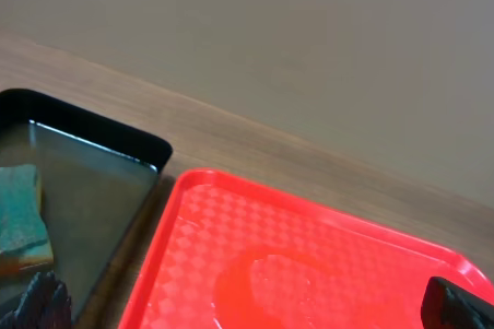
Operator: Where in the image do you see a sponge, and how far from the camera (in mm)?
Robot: (0,218), 257 mm
